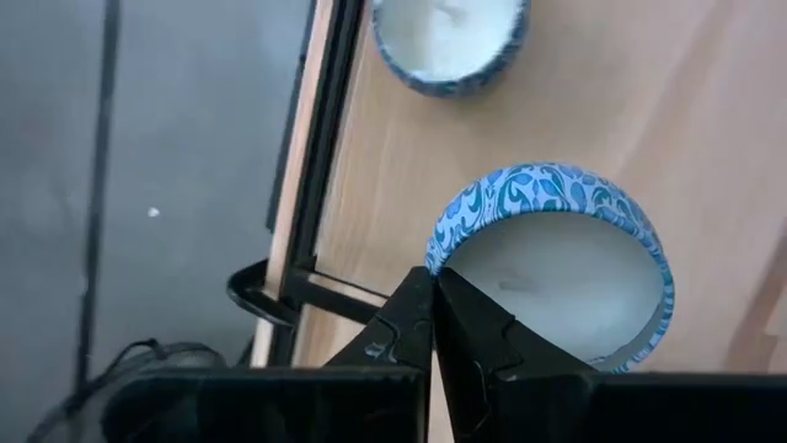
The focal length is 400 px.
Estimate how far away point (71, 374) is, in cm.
177.1
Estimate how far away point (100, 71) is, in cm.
149.1
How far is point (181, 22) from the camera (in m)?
1.365
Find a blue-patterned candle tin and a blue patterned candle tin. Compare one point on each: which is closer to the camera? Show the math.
Blue-patterned candle tin: at (460, 86), depth ~ 15.6 cm
Blue patterned candle tin: at (545, 235), depth ~ 9.9 cm
Depths: 9.9 < 15.6
Closer: blue patterned candle tin
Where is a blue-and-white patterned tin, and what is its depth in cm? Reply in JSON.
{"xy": [529, 188], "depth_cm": 9.0}
